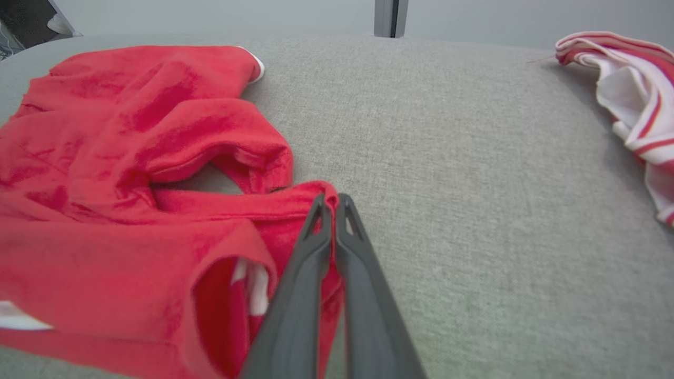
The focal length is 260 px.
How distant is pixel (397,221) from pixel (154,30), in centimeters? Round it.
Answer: around 91 cm
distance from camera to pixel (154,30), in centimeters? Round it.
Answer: around 71 cm
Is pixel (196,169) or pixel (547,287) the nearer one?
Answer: pixel (547,287)
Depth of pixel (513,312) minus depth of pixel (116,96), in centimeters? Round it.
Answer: around -9 cm
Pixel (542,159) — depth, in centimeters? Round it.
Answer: around 15 cm
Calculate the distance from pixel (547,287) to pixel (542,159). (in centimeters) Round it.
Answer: around 8 cm
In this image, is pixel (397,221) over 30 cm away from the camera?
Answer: no
